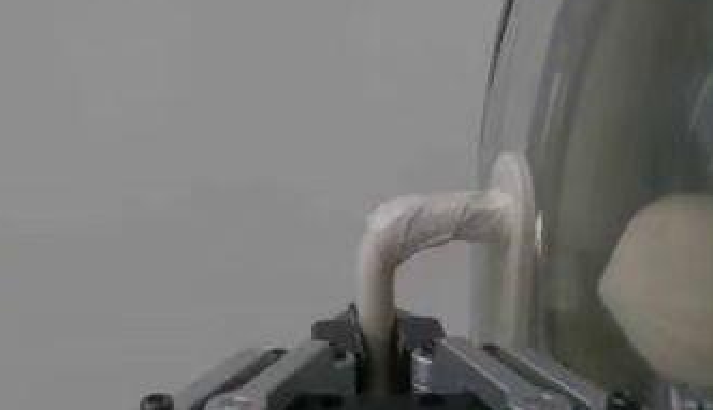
For this image, determine the depth of the surface at (290, 33). Reply in plain English.
18.9 inches or so.
I want to know how far the surface at (65, 282) is from the camera. Reply in plain English.
About 19.4 inches.
Could you work out the distance between the surface at (65, 282) and the surface at (290, 33)? Reply in plain English.
Around 9.3 inches, point to point.
